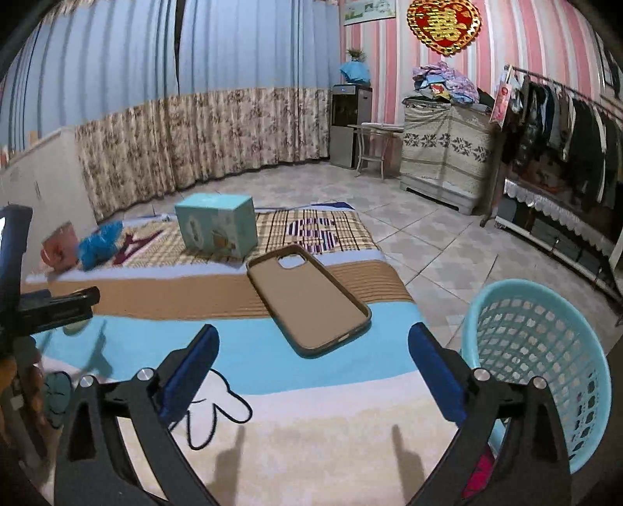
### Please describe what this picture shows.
The picture shows a gripper above a patterned surface holding a phone case and a small box, in a tiled room with curtains, a striped wall and a rack of clothes.

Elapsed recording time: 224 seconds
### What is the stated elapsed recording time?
The stated elapsed recording time is 224 seconds.

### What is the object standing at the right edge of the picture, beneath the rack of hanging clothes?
It is a plastic basket with a perforated side.

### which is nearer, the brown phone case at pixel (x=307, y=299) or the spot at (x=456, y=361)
the spot at (x=456, y=361)

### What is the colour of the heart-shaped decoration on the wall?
Red and gold

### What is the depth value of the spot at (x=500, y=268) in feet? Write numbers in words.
four feet

